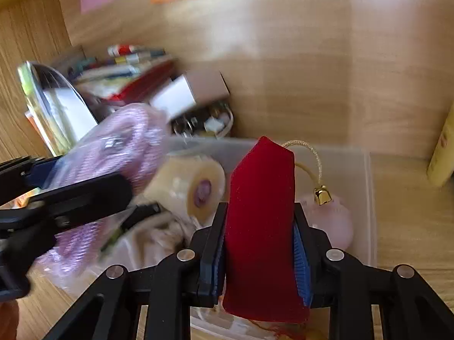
Input: If the image were rotated 90 degrees counterclockwise, would the tape roll be below or above the red velvet pouch?
Output: Below.
Input: If the arm swaps the places of the tape roll and the red velvet pouch, which way does the red velvet pouch travel in the image, right or left?
Output: Left.
Input: If the red velvet pouch and the tape roll were towed in a line straight toward the camera, would the tape roll be in front?
Output: No.
